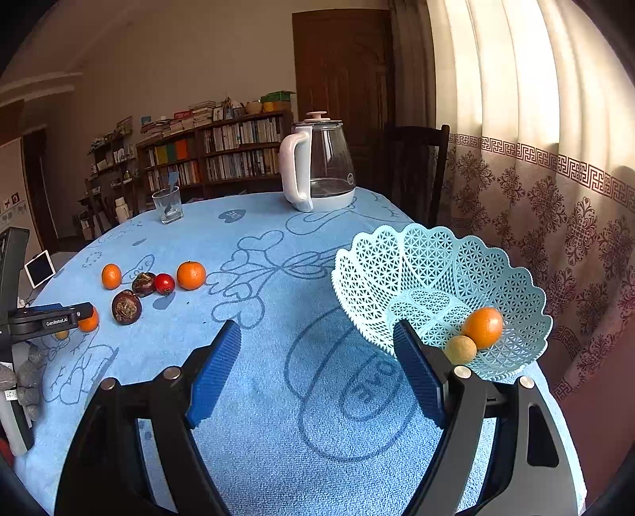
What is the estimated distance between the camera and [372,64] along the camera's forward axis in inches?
59.02

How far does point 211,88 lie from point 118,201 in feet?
4.19

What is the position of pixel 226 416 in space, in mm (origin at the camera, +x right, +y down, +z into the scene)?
(-65, 115, 144)

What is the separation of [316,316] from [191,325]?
13.4 cm

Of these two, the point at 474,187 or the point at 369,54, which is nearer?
the point at 474,187

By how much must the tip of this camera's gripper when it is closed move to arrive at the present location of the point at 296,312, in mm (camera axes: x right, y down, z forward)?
(-20, 17, 115)

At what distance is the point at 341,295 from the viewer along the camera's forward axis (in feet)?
0.60

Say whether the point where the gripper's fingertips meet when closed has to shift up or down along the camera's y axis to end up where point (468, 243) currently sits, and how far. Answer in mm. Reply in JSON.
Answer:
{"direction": "up", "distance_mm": 56}

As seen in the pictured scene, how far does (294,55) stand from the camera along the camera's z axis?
151.7 cm

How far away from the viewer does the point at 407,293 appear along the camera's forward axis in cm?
25.7

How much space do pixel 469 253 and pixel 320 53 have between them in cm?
211.1

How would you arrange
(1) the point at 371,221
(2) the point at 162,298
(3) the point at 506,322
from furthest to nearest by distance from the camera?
(1) the point at 371,221
(2) the point at 162,298
(3) the point at 506,322

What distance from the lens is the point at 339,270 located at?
21.4 centimetres

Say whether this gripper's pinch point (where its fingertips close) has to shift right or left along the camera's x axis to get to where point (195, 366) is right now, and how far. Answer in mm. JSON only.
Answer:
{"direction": "left", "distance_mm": 44}

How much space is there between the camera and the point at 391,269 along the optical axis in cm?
26.9

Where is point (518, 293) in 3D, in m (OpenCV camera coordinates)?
(0.215, 0.035, 0.190)

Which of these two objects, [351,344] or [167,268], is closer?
[351,344]

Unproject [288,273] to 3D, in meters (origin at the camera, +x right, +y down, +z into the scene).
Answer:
(-0.033, 0.017, 0.304)

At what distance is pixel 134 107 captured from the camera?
1757mm

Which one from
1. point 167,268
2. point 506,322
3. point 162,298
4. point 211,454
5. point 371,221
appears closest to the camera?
point 211,454

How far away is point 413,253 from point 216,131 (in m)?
2.09

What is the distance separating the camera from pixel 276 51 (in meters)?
1.50

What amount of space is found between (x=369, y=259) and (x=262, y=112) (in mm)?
1844

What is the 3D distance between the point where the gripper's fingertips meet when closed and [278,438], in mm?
86

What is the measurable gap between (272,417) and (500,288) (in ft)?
0.85

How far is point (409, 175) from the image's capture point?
119.9cm
